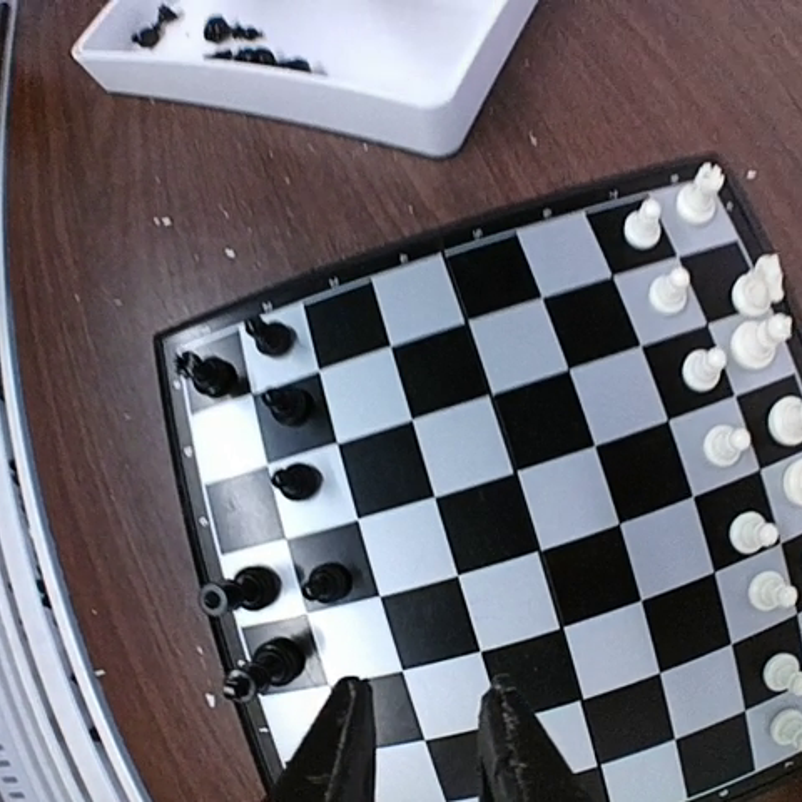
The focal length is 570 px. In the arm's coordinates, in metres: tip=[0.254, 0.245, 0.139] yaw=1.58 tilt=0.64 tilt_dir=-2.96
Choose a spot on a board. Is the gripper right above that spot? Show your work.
Board: at (508, 485)
Where the gripper would land: (464, 605)
Error right in the picture ≈ 0.018 m
Error up in the picture ≈ 0.046 m
Picture right, in the arm's axes = (cos(yaw), sin(yaw)) = (cos(1.58), sin(1.58)) = (-0.009, 1.000)
Picture up, in the arm's axes = (-sin(yaw), cos(yaw)) = (-1.000, -0.009)
Move = error right · picture right + error up · picture up = 0.018 · (-0.009, 1.000) + 0.046 · (-1.000, -0.009) = (-0.046, 0.018) m
Goal = tip + move = (0.254, 0.245) + (-0.046, 0.018) = (0.208, 0.263) m
Distance to move = √((-0.046)² + 0.018²) = 0.049 m
Lined up (within 0.02 m)? 0.049 ≥ 0.02, so no
